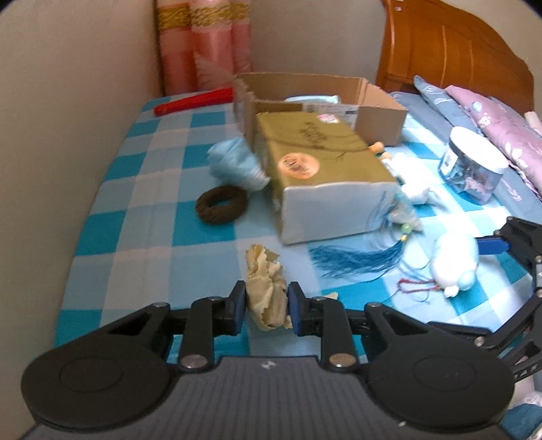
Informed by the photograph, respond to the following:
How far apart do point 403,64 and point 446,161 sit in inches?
38.30

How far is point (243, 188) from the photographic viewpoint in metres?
0.23

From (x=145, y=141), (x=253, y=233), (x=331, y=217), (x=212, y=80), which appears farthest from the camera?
(x=212, y=80)

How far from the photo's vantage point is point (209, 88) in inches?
20.75

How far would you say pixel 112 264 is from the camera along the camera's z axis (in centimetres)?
18.9

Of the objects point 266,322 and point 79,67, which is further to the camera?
point 79,67

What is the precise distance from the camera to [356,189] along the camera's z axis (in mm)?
176

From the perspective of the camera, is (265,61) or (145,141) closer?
(145,141)

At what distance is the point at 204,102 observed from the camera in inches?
16.02

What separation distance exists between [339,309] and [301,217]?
0.330ft

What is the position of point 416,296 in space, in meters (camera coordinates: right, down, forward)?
(0.121, 0.055, 0.176)

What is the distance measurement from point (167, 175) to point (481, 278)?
1.179 feet

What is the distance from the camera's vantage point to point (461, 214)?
0.25 metres

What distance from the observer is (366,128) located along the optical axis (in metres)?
0.30

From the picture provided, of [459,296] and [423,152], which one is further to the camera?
[423,152]

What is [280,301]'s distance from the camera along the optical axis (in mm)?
144

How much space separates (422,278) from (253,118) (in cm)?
23.7

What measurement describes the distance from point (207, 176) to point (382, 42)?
1189mm

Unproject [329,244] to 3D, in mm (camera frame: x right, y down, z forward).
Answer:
(52, 13, 211)

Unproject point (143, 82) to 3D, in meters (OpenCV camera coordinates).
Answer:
(-0.256, -0.299, 0.408)

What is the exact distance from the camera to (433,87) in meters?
0.85

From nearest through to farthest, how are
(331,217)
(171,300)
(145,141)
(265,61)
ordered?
(171,300) < (331,217) < (145,141) < (265,61)

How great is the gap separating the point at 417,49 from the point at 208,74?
1028mm
